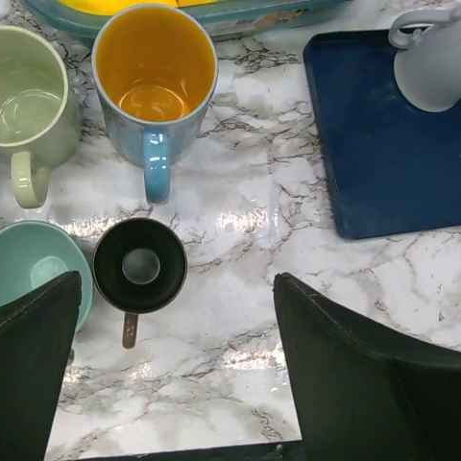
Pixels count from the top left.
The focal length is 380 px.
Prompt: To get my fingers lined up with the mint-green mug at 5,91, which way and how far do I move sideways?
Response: left by 15.7 centimetres

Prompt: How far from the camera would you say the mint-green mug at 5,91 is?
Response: approximately 32.5 centimetres

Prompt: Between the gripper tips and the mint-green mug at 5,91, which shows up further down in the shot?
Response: the gripper tips

